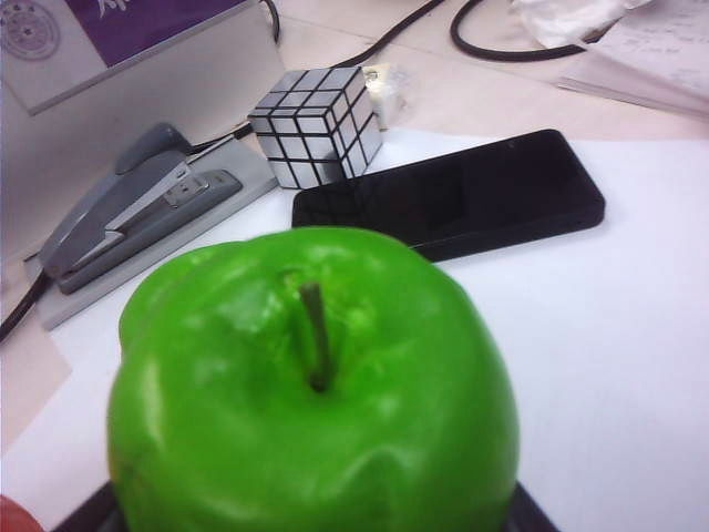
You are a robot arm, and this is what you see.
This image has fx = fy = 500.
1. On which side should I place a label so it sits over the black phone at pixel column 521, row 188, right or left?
right
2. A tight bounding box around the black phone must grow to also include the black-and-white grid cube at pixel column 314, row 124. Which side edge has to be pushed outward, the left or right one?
left
